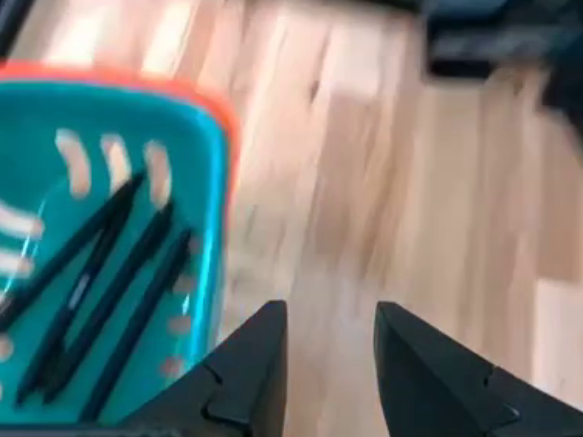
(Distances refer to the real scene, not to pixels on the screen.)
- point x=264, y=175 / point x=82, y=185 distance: 12.3cm
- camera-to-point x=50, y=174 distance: 32.5cm
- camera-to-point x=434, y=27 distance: 21.6cm
